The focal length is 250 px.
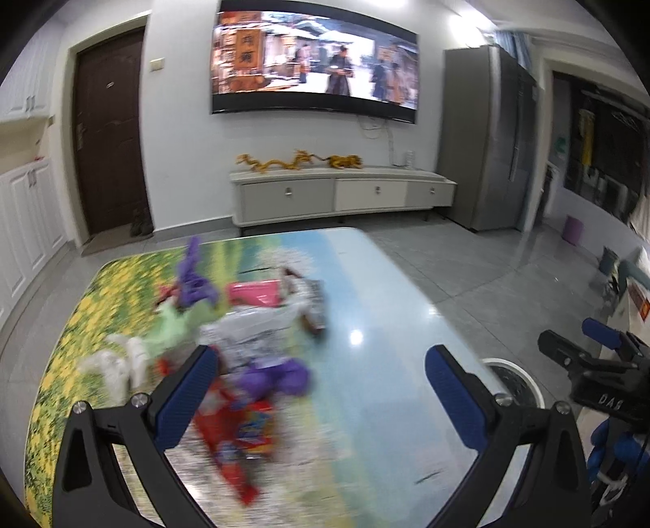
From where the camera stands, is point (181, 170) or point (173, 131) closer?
point (173, 131)

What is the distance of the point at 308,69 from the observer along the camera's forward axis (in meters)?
1.21

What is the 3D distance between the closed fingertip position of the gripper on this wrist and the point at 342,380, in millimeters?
124

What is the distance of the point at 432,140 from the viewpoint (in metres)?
1.92

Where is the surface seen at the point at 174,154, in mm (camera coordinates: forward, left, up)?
(1272, 946, 764)

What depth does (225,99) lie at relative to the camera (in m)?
1.15

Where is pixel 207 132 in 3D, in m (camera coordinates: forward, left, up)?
(1.279, 0.726, 0.898)

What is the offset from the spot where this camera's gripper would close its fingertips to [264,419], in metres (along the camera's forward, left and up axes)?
(0.039, 0.045, -0.081)

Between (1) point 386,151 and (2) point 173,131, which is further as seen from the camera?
(1) point 386,151

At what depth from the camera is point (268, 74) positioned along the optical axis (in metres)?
1.15

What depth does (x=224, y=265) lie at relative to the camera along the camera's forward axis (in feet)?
1.31

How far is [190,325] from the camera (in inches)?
9.34

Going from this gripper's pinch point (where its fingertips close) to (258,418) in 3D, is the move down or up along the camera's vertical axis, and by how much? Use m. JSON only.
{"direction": "down", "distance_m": 0.080}

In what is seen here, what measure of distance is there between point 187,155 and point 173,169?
0.13 m

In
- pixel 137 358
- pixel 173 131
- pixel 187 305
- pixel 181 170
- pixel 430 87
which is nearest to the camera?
pixel 137 358

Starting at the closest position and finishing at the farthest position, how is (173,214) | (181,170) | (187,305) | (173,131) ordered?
(187,305) → (173,131) → (181,170) → (173,214)

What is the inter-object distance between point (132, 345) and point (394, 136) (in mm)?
2132

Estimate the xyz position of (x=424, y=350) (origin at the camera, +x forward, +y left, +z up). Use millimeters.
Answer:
(262, -119, -89)

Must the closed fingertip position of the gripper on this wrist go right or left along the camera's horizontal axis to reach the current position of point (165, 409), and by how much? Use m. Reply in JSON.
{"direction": "left", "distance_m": 0.049}

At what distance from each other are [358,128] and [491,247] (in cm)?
139.9

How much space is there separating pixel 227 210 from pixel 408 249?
1249 mm

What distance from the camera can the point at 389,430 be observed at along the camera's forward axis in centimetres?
18.3

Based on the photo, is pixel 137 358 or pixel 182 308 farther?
pixel 182 308

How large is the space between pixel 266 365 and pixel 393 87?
6.703ft

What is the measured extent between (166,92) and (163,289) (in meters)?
1.56

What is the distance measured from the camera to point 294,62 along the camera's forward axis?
3.796 ft

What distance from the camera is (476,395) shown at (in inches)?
2.49
